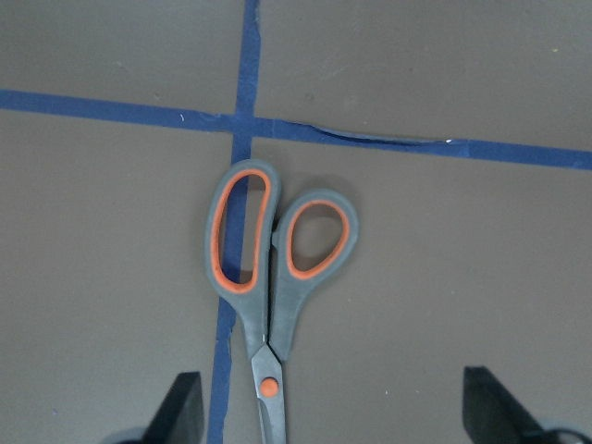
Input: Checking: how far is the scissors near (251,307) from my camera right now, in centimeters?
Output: Roughly 22.1 cm.
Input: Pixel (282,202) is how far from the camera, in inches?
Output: Roughly 8.9 in.
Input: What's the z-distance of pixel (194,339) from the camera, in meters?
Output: Roughly 0.232 m.
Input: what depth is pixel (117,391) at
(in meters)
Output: Roughly 0.234 m.
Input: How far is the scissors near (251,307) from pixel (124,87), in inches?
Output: Roughly 5.1 in.
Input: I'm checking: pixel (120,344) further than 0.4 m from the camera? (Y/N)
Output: N.
